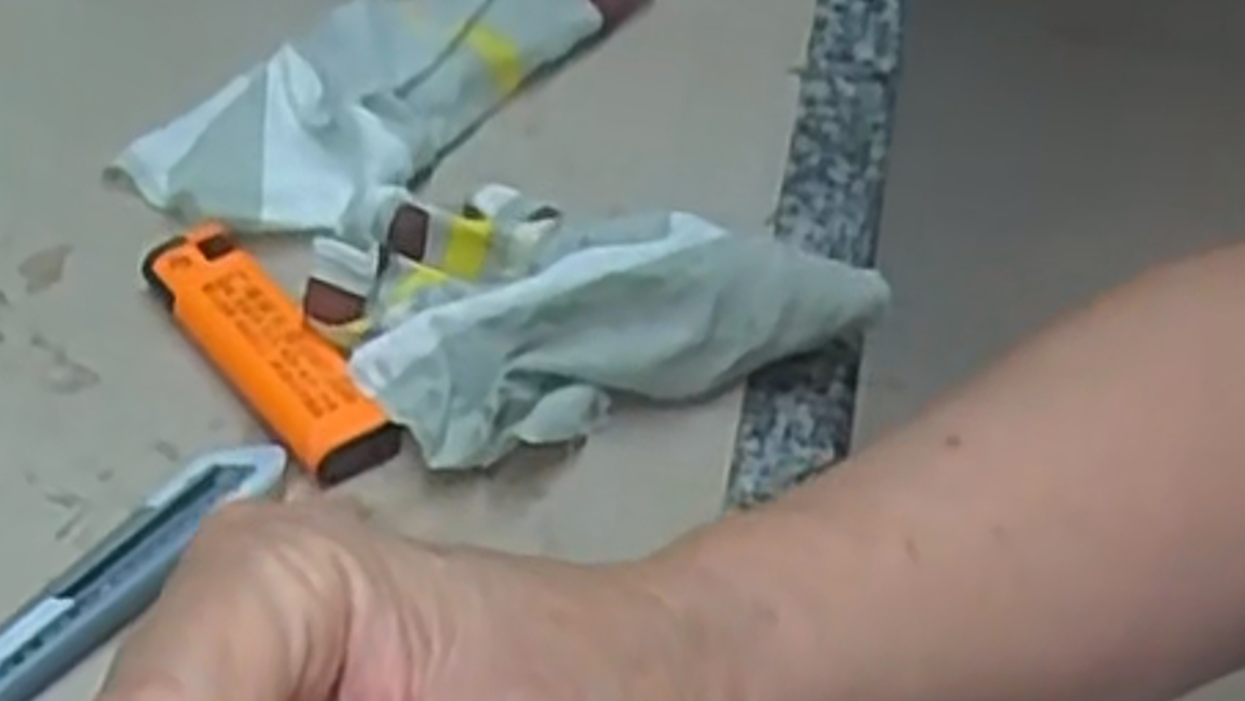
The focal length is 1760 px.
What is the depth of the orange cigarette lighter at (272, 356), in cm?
41.1
